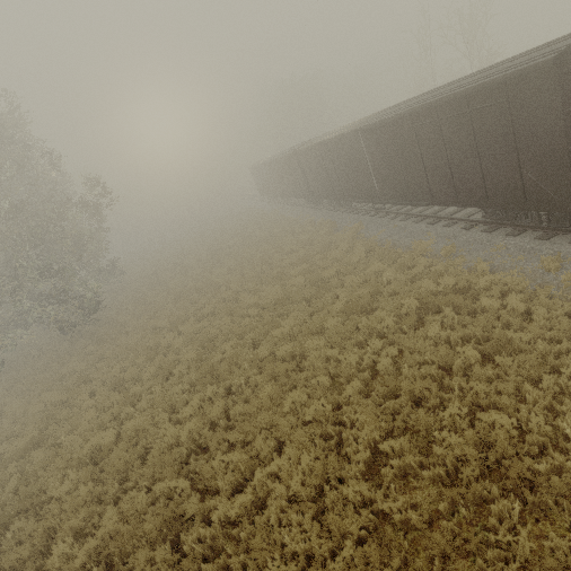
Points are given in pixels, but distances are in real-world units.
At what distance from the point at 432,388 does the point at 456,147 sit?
26.4 ft

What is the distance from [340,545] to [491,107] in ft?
35.8

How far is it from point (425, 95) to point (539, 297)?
27.6 feet

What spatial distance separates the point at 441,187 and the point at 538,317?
636 centimetres

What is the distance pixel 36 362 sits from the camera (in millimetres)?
21391

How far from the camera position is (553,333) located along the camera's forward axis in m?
8.03

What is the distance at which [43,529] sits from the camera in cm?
832

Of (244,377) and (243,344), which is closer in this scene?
(244,377)

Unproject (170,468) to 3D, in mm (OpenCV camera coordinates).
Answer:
(-2641, 4206, 8244)

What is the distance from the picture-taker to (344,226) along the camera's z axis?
841 inches

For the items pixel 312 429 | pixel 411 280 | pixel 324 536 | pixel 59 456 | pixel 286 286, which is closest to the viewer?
pixel 324 536

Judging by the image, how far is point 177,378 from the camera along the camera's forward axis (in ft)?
42.4

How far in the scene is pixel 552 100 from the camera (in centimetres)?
840

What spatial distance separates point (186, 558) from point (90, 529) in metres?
3.07

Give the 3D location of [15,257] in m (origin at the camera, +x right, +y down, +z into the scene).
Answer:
(-13.67, -1.40, 17.91)

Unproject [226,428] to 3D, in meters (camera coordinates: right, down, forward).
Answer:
(-1.61, 3.84, 9.71)

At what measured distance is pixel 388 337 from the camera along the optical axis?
34.1ft

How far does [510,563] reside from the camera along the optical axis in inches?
196

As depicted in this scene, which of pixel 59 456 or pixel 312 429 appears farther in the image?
pixel 59 456

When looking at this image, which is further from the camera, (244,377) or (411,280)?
(411,280)

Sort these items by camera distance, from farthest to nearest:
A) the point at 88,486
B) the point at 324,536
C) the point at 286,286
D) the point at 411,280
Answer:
1. the point at 286,286
2. the point at 411,280
3. the point at 88,486
4. the point at 324,536

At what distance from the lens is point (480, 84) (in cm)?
980

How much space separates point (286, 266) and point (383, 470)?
14.2m
